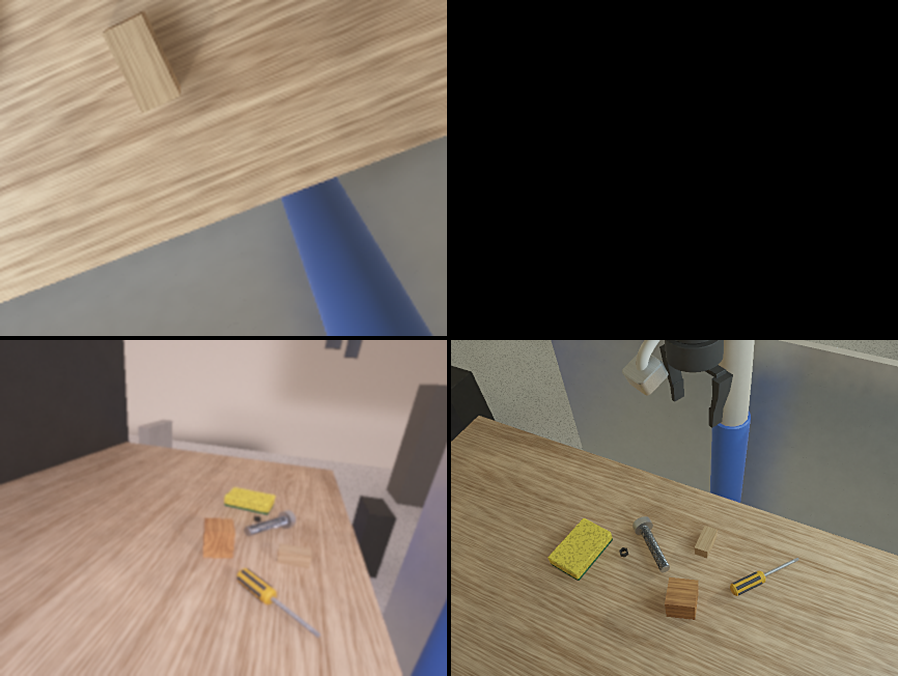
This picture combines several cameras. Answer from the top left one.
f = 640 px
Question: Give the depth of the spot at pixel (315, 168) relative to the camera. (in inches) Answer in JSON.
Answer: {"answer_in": 17.1}

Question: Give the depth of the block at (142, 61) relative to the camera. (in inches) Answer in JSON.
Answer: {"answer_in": 15.0}

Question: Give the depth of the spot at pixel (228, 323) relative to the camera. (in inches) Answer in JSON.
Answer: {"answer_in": 37.2}

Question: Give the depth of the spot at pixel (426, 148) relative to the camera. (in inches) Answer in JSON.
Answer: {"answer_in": 48.7}

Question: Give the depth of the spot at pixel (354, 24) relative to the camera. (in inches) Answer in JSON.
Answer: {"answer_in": 15.9}

